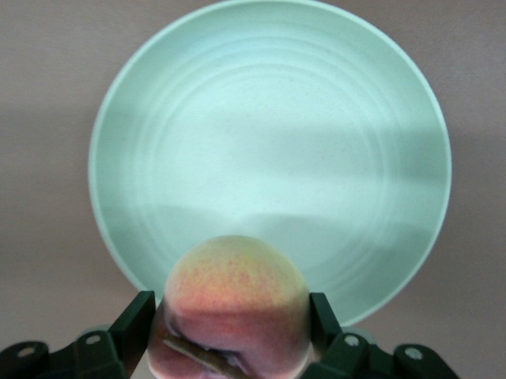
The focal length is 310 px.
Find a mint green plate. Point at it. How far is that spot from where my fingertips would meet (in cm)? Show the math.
Where the fingertips would meet: pixel (234, 301), depth ≈ 16.4 cm
Mint green plate: pixel (274, 121), depth ≈ 20.0 cm
Forward = object depth − fingertip depth = 20.0 − 16.4 = 3.6 cm
Right of the fingertips ≈ 2.4 cm
Down from the fingertips ≈ -10.5 cm
Straight-line distance = √(forward² + right² + down²) = √(3.6² + 2.4² + (-10.5)²) = 11.4 cm
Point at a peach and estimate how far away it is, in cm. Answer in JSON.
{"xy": [236, 296], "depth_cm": 12.3}
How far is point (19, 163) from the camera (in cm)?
22.5
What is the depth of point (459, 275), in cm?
23.0
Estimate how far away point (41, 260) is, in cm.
24.8
